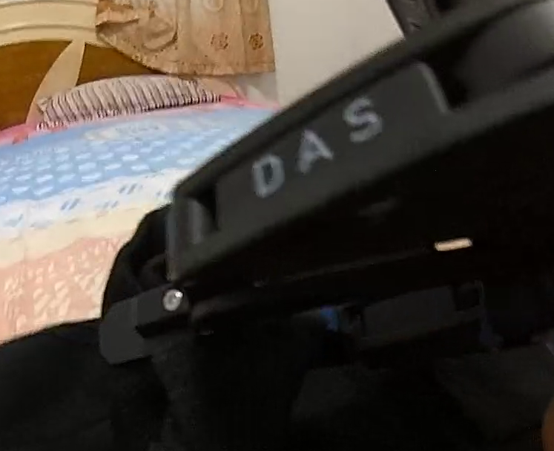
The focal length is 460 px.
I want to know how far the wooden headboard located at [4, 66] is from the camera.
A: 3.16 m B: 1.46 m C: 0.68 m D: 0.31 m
B
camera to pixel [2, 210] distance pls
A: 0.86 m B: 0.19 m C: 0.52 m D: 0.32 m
C
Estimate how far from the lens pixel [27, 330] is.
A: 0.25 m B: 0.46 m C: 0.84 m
A
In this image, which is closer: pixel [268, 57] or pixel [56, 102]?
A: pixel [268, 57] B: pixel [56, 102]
B
